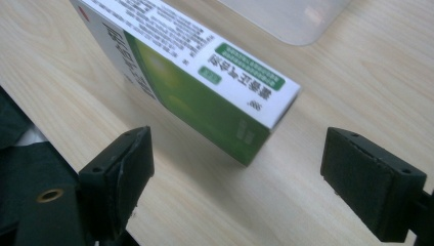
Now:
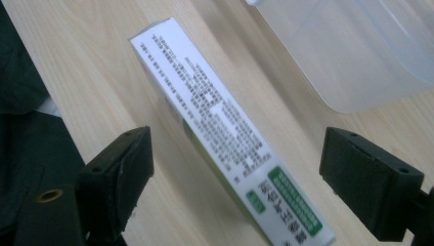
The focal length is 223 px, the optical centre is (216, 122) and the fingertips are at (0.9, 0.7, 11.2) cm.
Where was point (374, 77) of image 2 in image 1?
out of view
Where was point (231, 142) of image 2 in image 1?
[172, 33]
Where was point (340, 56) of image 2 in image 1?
out of view
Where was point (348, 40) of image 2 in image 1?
out of view
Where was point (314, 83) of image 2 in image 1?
[266, 28]
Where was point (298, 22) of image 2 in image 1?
out of view
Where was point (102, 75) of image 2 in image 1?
[66, 75]
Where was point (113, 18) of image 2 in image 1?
[67, 27]
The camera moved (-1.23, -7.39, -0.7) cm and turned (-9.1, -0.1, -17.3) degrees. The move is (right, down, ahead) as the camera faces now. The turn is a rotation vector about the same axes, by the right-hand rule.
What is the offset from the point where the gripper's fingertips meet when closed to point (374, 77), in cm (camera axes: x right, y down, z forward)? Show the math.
Match in image 1: out of view, so can't triangulate
Estimated depth ≈ 15.8 cm
Right of the camera = (x − centre x) × depth ÷ focal length = (374 − 216) × 15.8 ÷ 223 = 11.2 cm
Down from the camera = (y − centre y) × depth ÷ focal length = (77 − 122) × 15.8 ÷ 223 = -3.2 cm
From the fingertips = (right, down, depth) − fingertips = (11.2, -3.2, 15.8) − (0.9, 0.7, 11.2) = (10.3, -3.9, 4.6) cm
Between the fingers? no
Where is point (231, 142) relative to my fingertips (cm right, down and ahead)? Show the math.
Match in image 1: (172, 33)
Lens distortion: small
Corrected for the turn = (172, 33) rotated by (9.1, 0.1, 17.3) degrees = (205, -21)
Disparity in y = -21 − 142 = -163 px
Pixels from centre = -21 − 122 = -143 px
Depth = (focal length × move down − pixels from centre × move ahead) ÷ disparity = (223 × (-7.39) − (-143) × (-0.7)) ÷ (-163) = (-1647.97 − 100.1) ÷ (-163) = -1748.07 ÷ (-163) = 10.7 cm
Right of the camera = (x − centre x) × depth ÷ focal length = (231 − 216) × 10.7 ÷ 223 = 0.7 cm
Down from the camera = (y − centre y) × depth ÷ focal length = (142 − 122) × 10.7 ÷ 223 = 1.0 cm
From the fingertips = (right, down, depth) − fingertips = (0.7, 1.0, 10.7) − (0.9, 0.7, 11.2) = (-0.2, 0.3, -0.5) cm
Between the fingers? yes
